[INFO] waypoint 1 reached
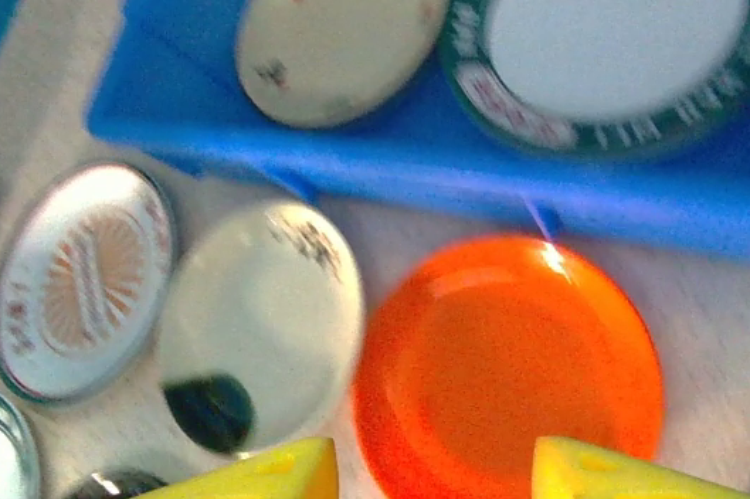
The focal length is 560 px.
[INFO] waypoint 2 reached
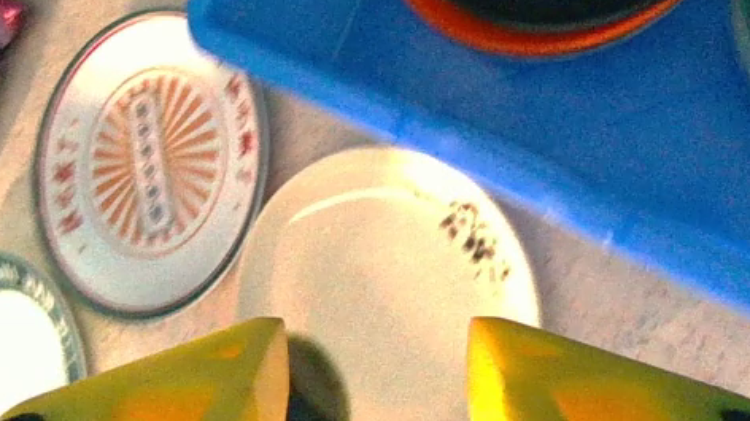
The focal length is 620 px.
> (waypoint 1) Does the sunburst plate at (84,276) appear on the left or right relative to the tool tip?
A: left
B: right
A
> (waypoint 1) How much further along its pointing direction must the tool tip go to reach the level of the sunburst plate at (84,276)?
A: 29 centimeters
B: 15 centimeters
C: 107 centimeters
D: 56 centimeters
A
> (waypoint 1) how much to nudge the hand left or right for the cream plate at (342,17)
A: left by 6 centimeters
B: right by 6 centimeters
A
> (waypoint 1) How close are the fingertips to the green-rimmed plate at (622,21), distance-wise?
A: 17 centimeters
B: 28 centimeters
B
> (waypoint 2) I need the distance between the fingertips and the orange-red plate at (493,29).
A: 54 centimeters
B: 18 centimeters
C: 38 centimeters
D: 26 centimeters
B
